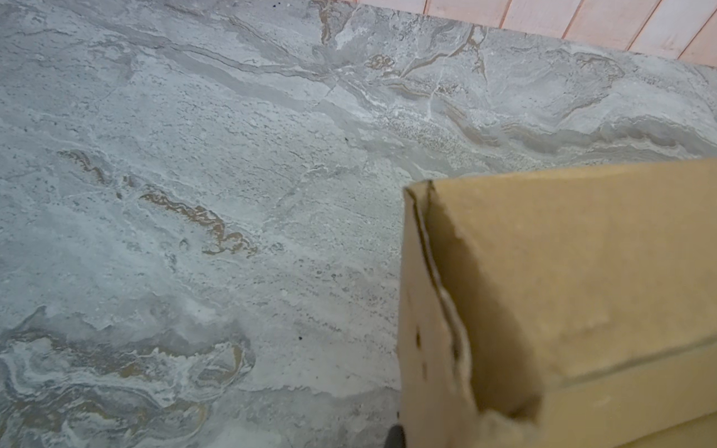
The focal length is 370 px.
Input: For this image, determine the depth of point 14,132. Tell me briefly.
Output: Roughly 24.8 centimeters from the viewpoint.
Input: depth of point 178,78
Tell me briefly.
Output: Around 27.9 centimeters.
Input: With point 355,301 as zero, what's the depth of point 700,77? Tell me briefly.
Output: Depth difference is 13.8 centimeters.
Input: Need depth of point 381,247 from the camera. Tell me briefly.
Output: It's about 22.7 centimeters away.
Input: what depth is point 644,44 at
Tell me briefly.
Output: Roughly 35.8 centimeters.
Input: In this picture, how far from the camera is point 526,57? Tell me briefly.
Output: Roughly 33.3 centimeters.
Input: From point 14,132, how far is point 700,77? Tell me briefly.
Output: Around 57.3 centimeters.
